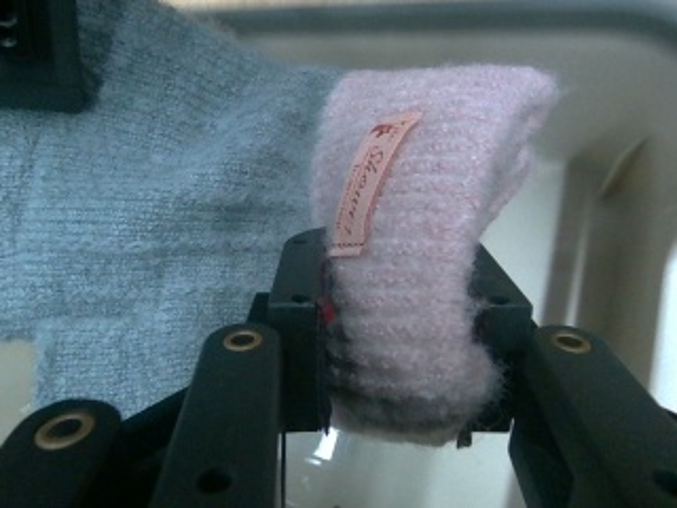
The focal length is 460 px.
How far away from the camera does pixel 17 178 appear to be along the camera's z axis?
9.8cm

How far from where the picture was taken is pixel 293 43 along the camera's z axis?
17.2cm

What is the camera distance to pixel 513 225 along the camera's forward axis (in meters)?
0.201

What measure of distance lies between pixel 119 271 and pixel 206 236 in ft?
0.068

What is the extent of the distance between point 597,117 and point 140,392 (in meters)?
0.169

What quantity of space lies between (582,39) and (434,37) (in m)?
0.044

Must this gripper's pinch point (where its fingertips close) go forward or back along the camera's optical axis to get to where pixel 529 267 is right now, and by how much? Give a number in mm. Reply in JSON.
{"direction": "forward", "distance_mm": 80}

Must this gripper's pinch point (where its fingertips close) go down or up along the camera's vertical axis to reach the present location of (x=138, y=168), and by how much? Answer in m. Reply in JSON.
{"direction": "up", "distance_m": 0.028}

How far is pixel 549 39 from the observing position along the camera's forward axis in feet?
0.452

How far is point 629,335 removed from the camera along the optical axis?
15.1 centimetres

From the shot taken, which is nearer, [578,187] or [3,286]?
[3,286]

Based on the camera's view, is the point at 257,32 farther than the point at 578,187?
No

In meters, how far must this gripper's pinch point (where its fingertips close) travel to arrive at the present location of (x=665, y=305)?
0.087

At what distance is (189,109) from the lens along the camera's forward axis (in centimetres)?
11.7

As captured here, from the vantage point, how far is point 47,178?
10.0 cm

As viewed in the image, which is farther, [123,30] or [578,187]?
[578,187]

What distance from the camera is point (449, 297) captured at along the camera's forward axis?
3.11 inches

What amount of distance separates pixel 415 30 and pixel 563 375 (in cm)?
12.6

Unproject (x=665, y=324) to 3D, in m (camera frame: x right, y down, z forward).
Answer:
(0.092, 0.020, 0.129)

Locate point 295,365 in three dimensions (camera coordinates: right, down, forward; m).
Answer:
(-0.007, 0.018, 0.075)

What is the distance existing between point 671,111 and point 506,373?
0.356 feet

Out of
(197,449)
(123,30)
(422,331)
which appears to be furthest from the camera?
(123,30)

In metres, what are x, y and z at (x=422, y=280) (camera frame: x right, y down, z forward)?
(0.015, 0.005, 0.081)

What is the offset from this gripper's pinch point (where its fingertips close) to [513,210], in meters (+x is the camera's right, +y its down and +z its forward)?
(0.068, -0.027, 0.089)

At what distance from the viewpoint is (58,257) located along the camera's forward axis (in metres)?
0.099

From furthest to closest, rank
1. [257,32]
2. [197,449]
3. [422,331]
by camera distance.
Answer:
[257,32] > [422,331] > [197,449]

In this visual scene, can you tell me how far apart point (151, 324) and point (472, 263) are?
0.069 metres
